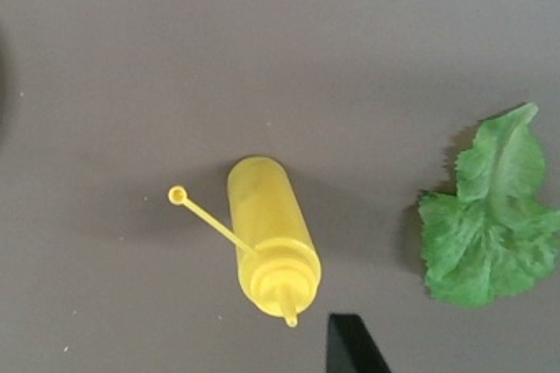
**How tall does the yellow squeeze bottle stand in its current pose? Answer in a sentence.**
I'd say 155 mm.

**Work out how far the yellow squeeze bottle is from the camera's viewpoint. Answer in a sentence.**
The camera is 352 mm from the yellow squeeze bottle.

